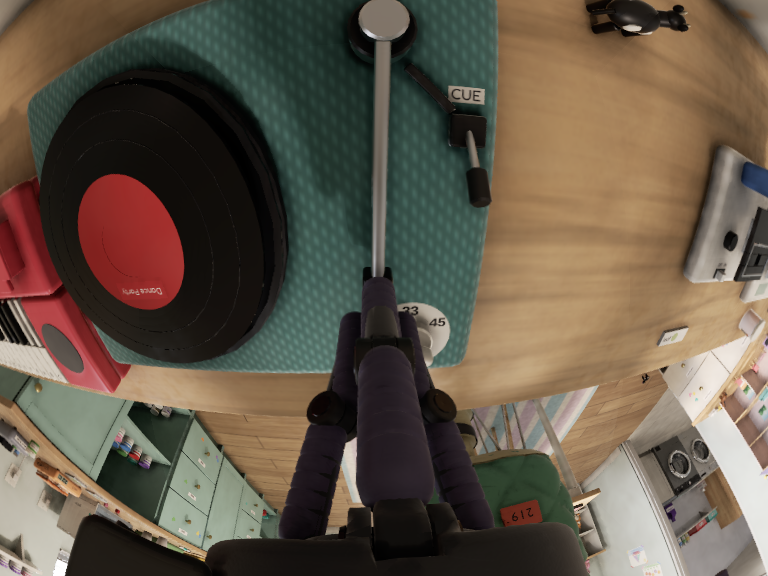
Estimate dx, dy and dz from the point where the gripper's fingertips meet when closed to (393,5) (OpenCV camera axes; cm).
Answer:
(0.5, -11.5, -5.2)

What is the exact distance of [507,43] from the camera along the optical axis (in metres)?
0.155

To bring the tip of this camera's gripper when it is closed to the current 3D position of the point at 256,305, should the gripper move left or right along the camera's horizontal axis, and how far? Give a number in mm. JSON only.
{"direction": "left", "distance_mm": 65}

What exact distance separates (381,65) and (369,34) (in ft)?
0.042

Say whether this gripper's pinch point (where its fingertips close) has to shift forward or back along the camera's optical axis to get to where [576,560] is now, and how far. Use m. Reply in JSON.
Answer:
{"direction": "back", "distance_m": 0.100}

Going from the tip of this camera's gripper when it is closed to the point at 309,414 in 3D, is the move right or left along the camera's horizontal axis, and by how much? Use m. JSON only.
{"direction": "left", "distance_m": 0.023}

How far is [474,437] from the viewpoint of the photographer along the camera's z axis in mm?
651

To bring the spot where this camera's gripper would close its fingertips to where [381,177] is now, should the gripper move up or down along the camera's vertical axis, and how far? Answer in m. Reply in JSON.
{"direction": "up", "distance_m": 0.059}

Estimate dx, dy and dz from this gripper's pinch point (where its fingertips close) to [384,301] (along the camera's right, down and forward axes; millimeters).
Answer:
(2, -12, -17)

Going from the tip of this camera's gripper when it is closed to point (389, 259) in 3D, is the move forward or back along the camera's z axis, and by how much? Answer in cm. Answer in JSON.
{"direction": "forward", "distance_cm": 4.0}

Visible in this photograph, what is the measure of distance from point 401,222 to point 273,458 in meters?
2.219

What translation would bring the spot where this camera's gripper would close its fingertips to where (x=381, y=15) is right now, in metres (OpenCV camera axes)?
(0.001, -0.111, -0.050)

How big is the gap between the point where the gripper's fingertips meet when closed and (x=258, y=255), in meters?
0.067

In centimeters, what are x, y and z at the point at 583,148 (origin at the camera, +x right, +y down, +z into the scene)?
(15.7, -11.0, 19.4)

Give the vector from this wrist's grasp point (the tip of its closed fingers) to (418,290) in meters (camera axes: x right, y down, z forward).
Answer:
(0.022, -0.015, 0.052)

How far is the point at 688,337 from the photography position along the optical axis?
333 mm

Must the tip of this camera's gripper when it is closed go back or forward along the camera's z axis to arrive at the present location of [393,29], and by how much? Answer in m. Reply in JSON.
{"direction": "back", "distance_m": 0.047}

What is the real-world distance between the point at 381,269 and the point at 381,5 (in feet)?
0.355

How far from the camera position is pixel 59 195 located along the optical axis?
10.8 cm

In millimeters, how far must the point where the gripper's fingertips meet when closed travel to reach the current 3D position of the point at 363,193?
67
